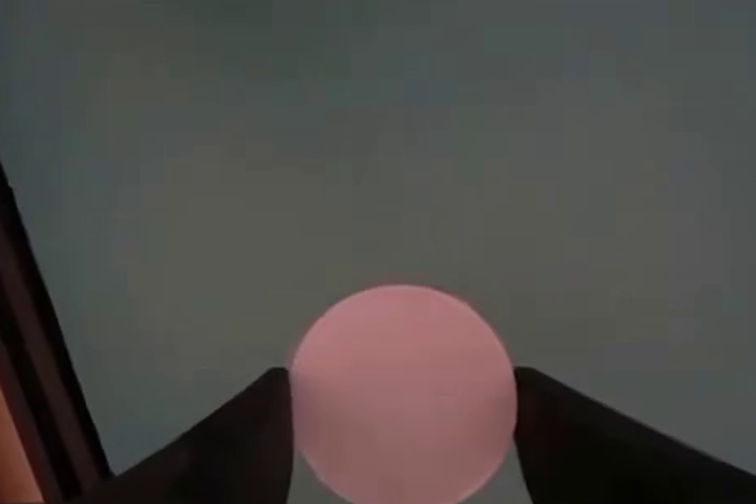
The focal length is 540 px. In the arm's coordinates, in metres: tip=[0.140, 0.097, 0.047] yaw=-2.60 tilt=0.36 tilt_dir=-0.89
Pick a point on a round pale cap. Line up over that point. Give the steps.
Round pale cap: at (401, 397)
Going straight down, the gripper lands at: (405, 395)
Offset right in the picture ≈ -0.001 m
Offset up in the picture ≈ 0.002 m
Picture right, in the arm's axes = (cos(yaw), sin(yaw)) = (cos(-2.60), sin(-2.60)) = (-0.857, -0.516)
Picture up, in the arm's axes = (-sin(yaw), cos(yaw)) = (0.516, -0.857)
Move = offset right × picture right + offset up × picture up = -0.001 × (-0.857, -0.516) + 0.002 × (0.516, -0.857) = (0.002, -0.001) m
Goal = tip + move = (0.140, 0.097) + (0.002, -0.001) = (0.142, 0.096) m
Distance to move = √(0.002² + (-0.001)²) = 0.002 m
Lined up already (within 0.02 m)? 0.002 < 0.02, so yes
